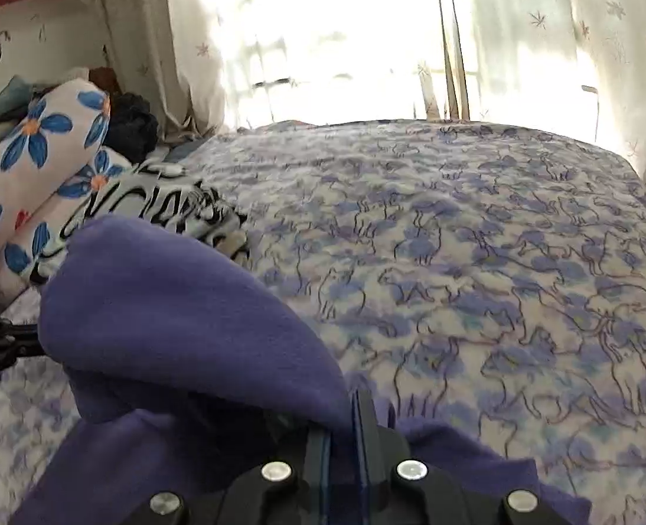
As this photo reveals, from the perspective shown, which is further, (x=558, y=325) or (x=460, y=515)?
(x=558, y=325)

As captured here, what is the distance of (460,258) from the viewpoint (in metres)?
0.505

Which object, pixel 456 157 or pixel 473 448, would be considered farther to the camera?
pixel 456 157

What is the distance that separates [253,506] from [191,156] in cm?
131.2

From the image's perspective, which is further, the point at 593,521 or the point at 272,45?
the point at 272,45

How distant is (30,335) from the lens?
0.197 m

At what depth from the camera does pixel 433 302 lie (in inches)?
17.43

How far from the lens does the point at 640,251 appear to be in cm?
41.6

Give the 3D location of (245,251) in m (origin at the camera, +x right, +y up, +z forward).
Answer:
(-0.132, 0.020, 0.608)

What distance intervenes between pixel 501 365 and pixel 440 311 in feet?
0.349

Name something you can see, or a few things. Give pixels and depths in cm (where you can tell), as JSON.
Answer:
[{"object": "purple cat-print cover", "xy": [547, 281], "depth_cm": 42.9}, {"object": "curtained window", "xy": [367, 16]}, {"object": "fabric", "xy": [173, 324]}]

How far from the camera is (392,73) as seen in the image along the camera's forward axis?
1.140m

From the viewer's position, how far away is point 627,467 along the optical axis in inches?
8.06

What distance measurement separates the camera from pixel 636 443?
8.59 inches

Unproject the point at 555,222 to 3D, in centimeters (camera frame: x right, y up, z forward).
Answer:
(40.0, 8.1, 53.1)

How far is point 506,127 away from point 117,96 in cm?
137.4

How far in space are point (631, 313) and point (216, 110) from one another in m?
1.530

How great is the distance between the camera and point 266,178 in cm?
87.7
